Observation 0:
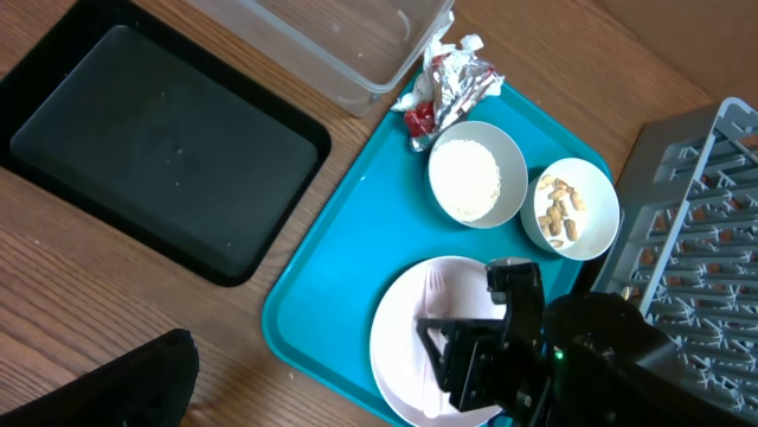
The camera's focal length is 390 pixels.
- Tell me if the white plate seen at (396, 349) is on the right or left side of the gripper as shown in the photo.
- right
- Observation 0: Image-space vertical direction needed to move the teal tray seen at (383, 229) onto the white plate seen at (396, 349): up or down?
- down
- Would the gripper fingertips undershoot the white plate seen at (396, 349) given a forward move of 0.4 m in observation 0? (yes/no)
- no
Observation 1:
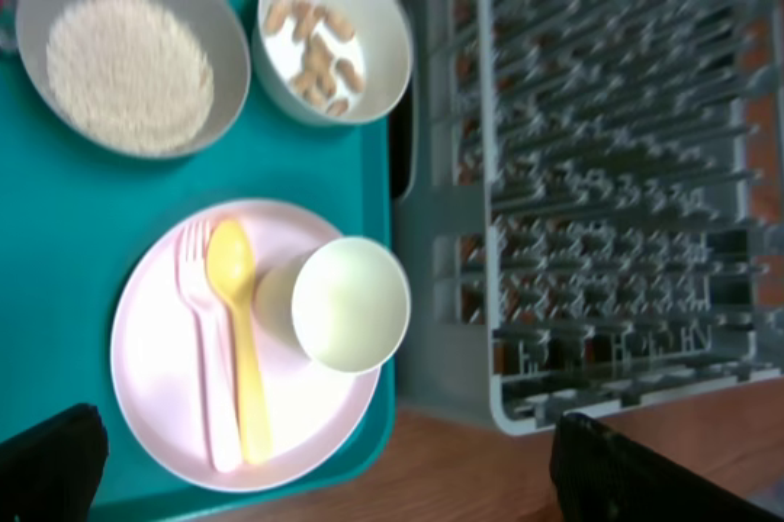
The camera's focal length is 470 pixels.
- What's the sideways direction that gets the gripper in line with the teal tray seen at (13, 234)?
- left
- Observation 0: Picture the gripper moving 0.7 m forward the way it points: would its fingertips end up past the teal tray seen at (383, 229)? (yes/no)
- yes
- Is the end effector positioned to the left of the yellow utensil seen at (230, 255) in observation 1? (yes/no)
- no
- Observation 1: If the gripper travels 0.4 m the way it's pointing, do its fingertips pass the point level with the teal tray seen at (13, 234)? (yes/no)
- yes
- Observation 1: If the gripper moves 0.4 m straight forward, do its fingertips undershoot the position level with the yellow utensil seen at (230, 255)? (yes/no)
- no
